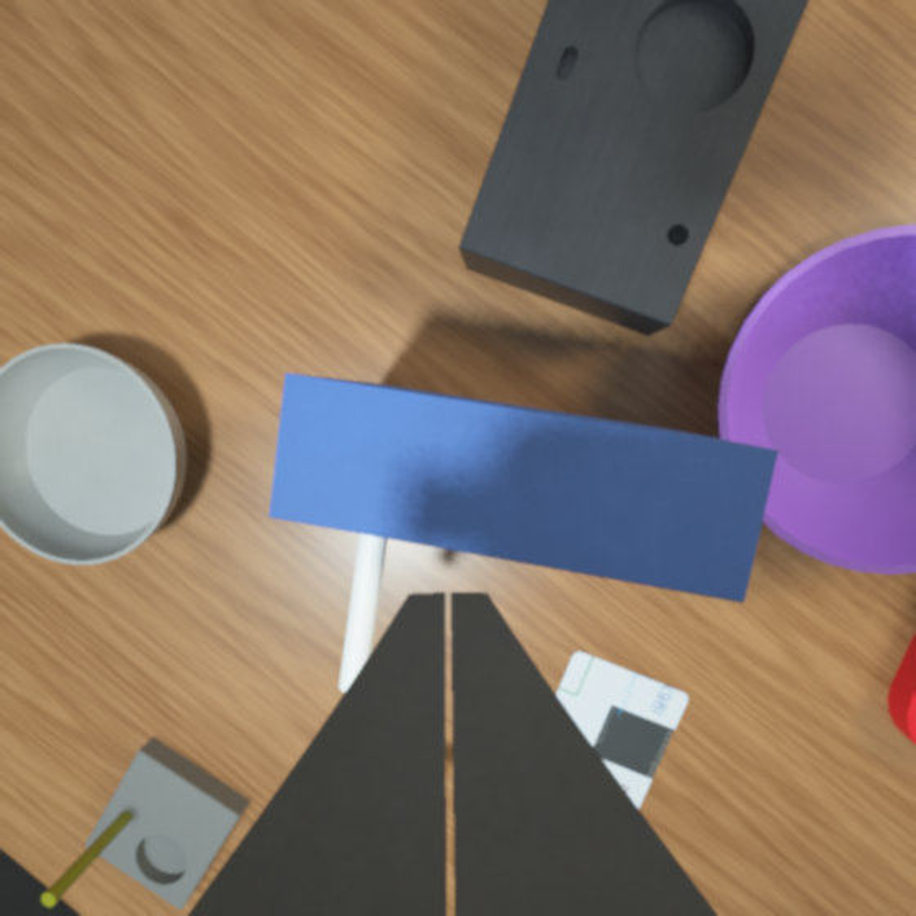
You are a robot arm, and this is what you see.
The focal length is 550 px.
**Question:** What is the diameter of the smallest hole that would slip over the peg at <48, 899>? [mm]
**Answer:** 6

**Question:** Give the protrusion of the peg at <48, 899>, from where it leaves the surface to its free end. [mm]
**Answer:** 45

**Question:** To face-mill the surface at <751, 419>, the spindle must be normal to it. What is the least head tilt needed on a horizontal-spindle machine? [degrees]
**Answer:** 50

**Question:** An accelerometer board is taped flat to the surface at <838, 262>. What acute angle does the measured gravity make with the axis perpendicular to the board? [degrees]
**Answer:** 64

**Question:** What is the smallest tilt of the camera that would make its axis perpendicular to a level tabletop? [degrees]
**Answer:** 9

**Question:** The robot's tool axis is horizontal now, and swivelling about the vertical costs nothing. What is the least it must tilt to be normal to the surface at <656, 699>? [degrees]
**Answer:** 90

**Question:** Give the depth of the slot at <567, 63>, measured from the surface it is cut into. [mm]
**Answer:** 5

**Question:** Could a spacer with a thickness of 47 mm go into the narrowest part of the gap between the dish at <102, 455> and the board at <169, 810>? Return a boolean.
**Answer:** true

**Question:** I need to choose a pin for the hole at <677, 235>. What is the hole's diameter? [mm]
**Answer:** 7

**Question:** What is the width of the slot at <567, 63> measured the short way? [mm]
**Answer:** 5

